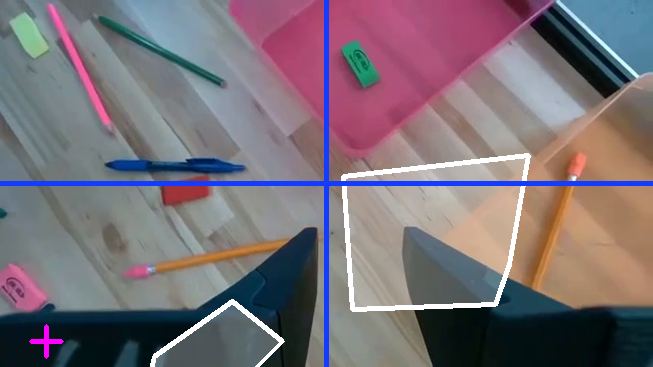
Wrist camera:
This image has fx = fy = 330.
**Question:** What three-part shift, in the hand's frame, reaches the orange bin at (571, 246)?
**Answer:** I can touch the orange bin at (571, 246) with my fingertips by moving 21.5 cm to the right, 10.8 cm down and 17.6 cm forward.

